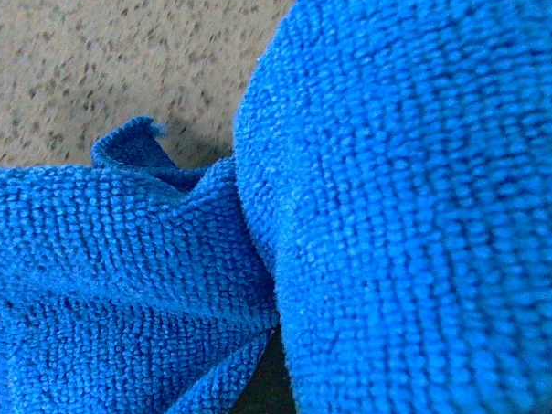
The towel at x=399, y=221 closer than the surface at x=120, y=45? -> Yes.
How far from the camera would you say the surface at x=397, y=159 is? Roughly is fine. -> The depth is 54 mm.
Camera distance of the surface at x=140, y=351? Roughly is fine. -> 75 mm or so.
